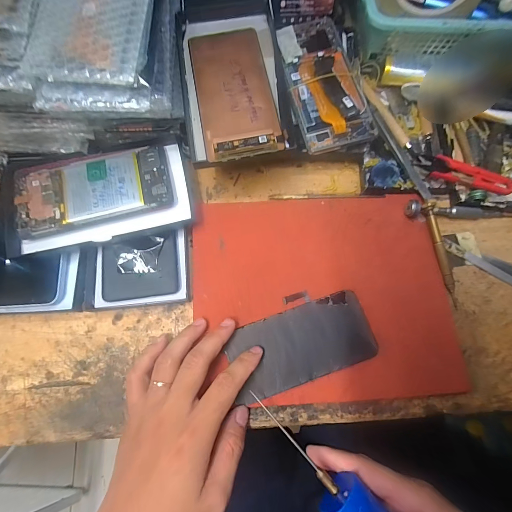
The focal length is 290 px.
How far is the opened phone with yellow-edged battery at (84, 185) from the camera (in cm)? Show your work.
Edge pixels: (15, 205), (168, 170)
Actual size ≈ 16.1 cm
Size in pixels = sqrt((168 - 15)^2 + (205 - 170)^2) = 157 px
Depth = focal length * actual size / size in pixels = 290 * 16.1 / 157 = 29.7 cm
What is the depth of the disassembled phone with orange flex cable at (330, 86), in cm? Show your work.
Edge pixels: (301, 23), (343, 147)
Actual size ≈ 14.2 cm
Size in pixels = sqrt((343 - 301)^2 + (147 - 23)^2) = 131 px
Depth = focal length * actual size / size in pixels = 290 * 14.2 / 131 = 31.4 cm
